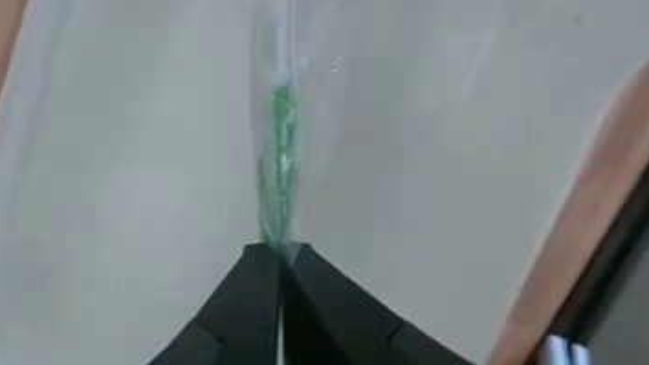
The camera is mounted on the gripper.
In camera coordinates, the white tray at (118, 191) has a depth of 18.5 centimetres.
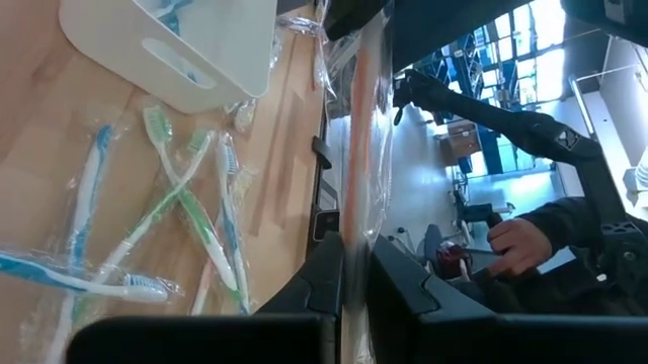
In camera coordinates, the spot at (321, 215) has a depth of 46.1 centimetres.
